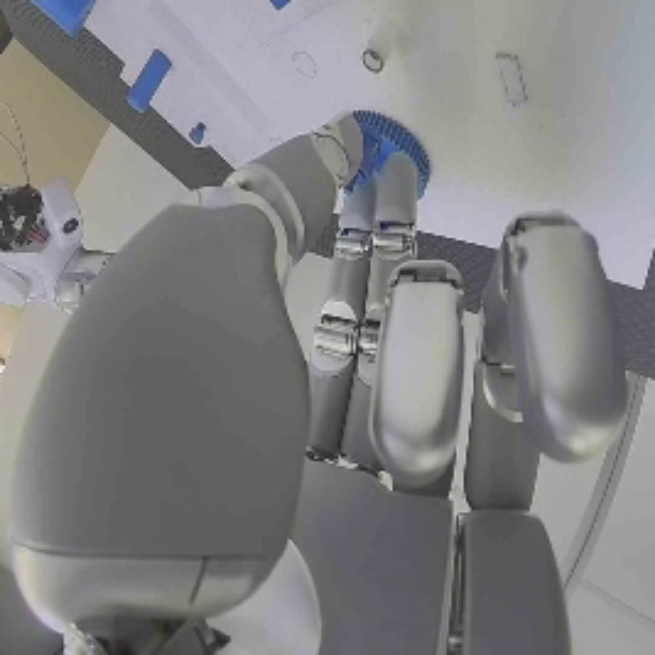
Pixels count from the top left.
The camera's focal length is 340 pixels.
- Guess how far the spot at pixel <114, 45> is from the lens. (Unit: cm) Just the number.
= 21.2
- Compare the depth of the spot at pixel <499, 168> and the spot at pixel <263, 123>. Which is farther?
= spot at pixel <263, 123>
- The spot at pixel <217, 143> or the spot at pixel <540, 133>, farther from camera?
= spot at pixel <217, 143>
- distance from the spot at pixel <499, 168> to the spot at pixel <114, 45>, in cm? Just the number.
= 31.4
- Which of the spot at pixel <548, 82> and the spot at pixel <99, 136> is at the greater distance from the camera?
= spot at pixel <99, 136>
